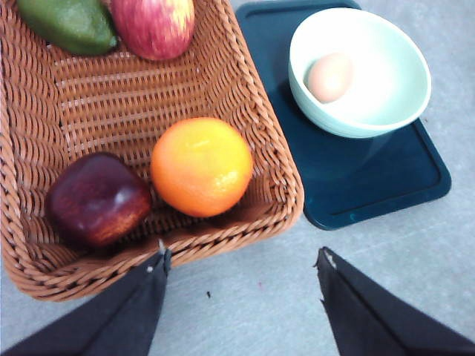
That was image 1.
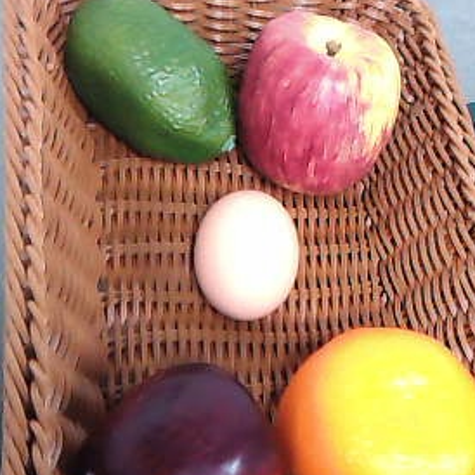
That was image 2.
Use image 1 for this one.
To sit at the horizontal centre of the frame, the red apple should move right.
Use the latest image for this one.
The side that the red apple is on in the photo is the right.
